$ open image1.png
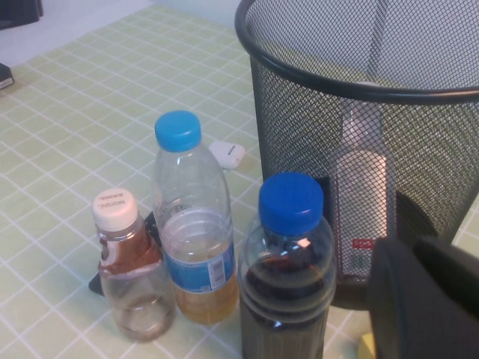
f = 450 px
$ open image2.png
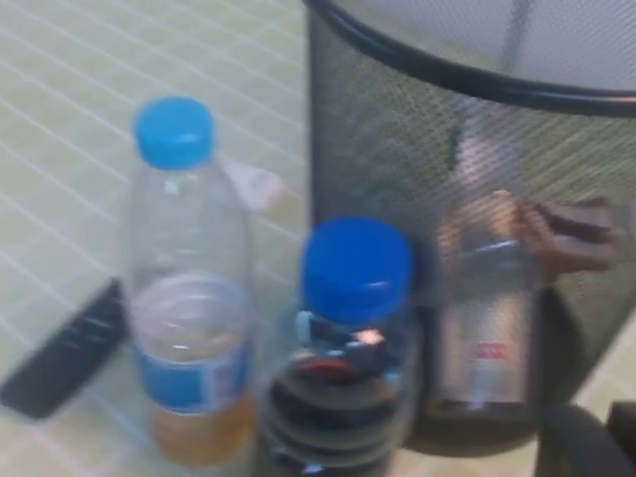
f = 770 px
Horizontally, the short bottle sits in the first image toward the left.
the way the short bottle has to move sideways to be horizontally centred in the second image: right.
